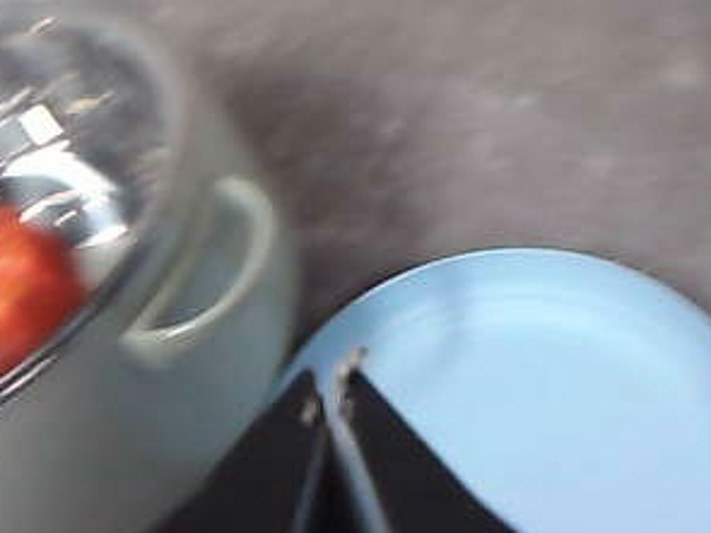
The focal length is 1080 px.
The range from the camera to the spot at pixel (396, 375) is 18.3 in.
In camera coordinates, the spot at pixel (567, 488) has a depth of 16.5 in.
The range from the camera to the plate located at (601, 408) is 17.0 in.
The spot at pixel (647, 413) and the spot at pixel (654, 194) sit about 4.2 in from each other.
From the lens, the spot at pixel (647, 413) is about 16.7 in away.
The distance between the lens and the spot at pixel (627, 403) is 16.9 in.
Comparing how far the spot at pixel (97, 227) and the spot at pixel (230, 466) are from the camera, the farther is the spot at pixel (97, 227).
